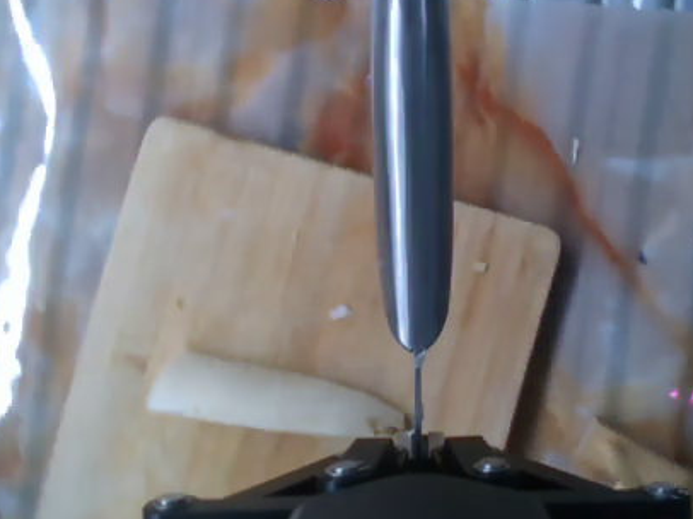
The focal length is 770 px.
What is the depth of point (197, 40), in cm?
44.0
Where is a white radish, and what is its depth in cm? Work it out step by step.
Pixel: (217, 390)
Endpoints: (273, 431), (283, 370)
Apparent size = √((283 - 273)² + (431 - 370)²) = 62 px
Real size ≈ 3.3 cm
Depth = focal length · real size / apparent size = 770 · 3.3 / 62 = 41.0 cm
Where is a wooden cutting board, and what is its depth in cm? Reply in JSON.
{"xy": [244, 239], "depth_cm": 41.9}
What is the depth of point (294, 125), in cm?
43.6
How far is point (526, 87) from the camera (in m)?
0.431
